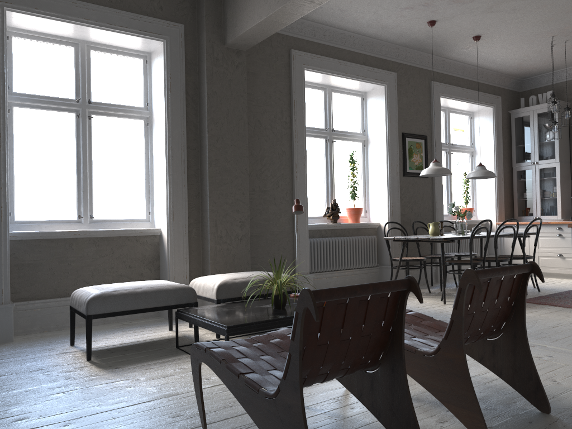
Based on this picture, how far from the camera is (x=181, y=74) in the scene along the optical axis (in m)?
5.02

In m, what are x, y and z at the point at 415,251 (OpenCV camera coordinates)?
(1.54, 0.53, 7.04)

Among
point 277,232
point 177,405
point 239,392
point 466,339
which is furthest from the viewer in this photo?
point 277,232

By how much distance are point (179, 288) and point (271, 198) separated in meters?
2.03

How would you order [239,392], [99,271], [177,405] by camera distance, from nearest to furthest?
[239,392], [177,405], [99,271]

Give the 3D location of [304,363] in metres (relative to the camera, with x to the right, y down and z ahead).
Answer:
(-0.01, 0.52, 1.74)

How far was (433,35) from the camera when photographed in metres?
6.38

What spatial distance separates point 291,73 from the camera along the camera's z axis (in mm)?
5824

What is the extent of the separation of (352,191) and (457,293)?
466 centimetres

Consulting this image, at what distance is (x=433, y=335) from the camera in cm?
261

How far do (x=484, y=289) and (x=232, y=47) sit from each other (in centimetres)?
390

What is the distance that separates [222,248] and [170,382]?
221 cm

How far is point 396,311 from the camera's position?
193 centimetres

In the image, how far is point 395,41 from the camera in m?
6.55

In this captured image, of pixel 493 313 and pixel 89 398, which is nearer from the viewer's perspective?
pixel 493 313

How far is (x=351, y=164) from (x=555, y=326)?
339cm

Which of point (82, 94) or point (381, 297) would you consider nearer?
point (381, 297)

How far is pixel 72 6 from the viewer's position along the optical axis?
443cm

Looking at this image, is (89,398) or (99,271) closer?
(89,398)

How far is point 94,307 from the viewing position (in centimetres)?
347

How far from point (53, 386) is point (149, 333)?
138 cm

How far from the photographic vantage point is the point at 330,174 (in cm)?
664

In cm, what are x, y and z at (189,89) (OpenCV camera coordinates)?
(-122, -129, 509)
